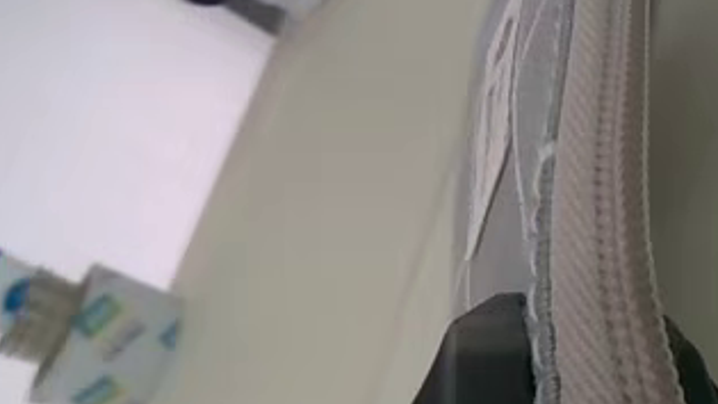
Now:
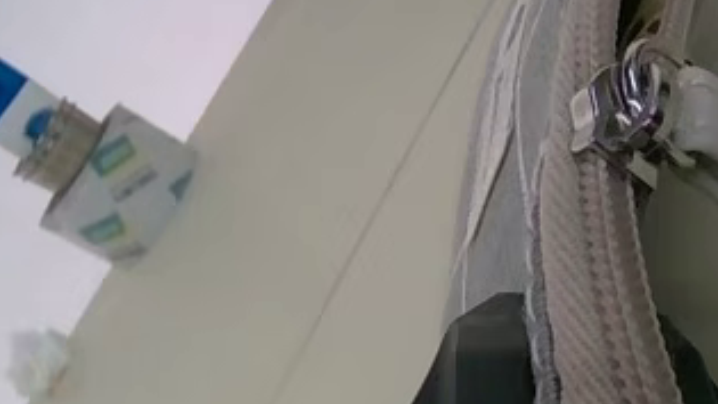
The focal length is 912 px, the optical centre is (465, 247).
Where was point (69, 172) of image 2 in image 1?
[53, 341]
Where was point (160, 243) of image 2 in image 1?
[157, 398]
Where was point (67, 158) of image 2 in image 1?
[49, 327]
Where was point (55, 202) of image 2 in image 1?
[42, 374]
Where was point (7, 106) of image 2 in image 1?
out of view
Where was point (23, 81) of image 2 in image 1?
out of view
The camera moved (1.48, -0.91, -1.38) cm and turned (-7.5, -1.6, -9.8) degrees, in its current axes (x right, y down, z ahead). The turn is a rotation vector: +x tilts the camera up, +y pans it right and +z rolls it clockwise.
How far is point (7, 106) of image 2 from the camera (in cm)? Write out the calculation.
In image 1: out of view, so can't triangulate
Depth ≈ 52.2 cm
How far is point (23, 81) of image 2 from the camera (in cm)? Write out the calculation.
In image 1: out of view, so can't triangulate
Depth ≈ 52.9 cm
